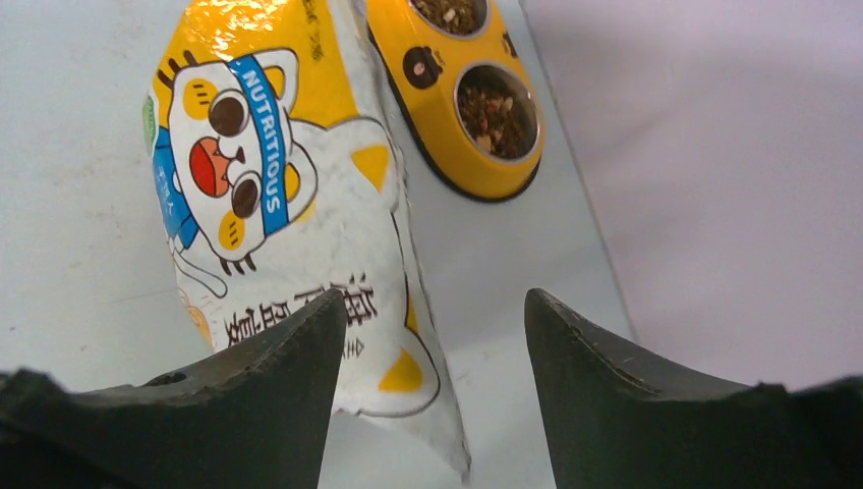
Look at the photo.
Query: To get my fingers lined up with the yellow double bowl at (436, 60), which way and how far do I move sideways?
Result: right: 0.2 centimetres
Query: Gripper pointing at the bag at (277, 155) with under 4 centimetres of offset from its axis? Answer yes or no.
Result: no
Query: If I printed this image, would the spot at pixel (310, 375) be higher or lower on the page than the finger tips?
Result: lower
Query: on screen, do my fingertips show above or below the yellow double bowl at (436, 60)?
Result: below
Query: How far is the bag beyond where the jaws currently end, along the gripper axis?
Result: approx. 9.7 centimetres
